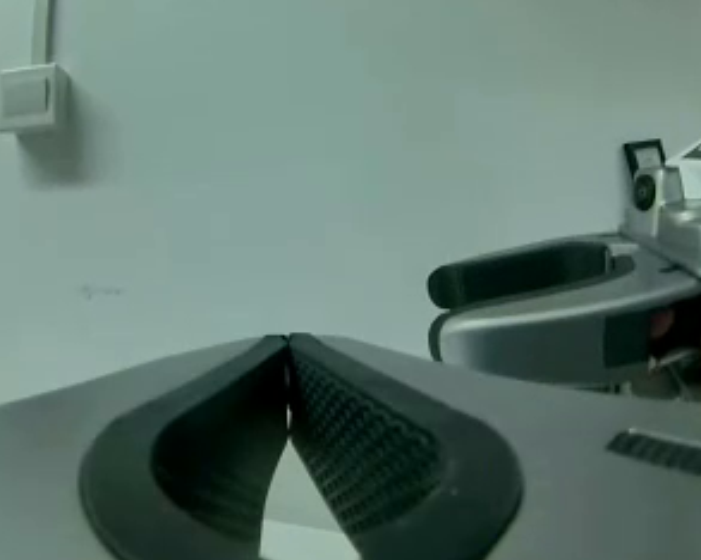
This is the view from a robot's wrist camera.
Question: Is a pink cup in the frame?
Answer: no

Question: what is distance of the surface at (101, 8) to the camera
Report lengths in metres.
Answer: about 0.330 m

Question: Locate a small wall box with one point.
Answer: (27, 99)

